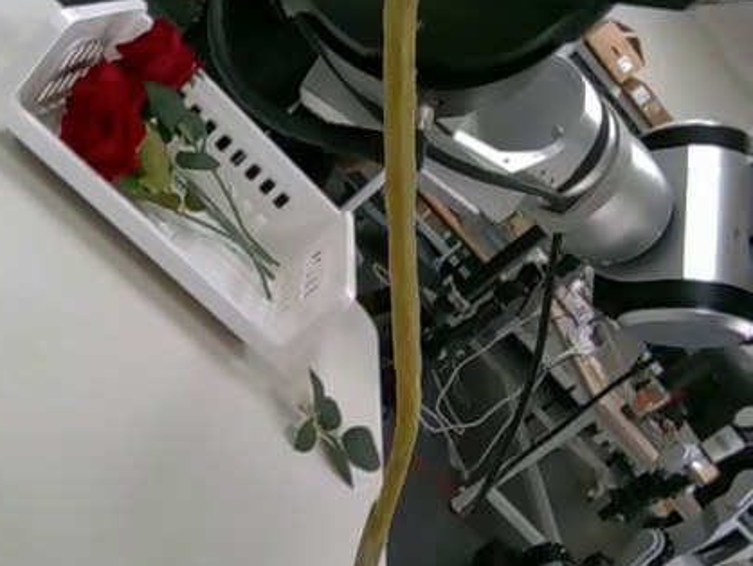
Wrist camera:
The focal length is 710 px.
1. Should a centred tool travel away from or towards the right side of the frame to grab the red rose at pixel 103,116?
away from
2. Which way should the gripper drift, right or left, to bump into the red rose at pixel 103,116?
left
